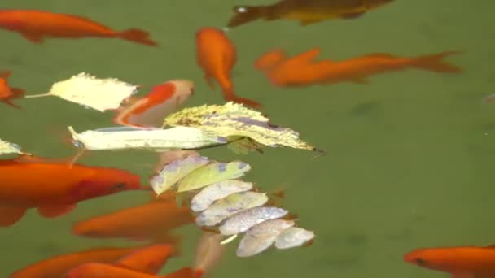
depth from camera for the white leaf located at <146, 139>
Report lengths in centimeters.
66.1 cm

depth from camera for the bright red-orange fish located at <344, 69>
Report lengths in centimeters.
71.1 cm

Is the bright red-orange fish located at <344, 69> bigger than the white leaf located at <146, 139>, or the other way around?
The bright red-orange fish

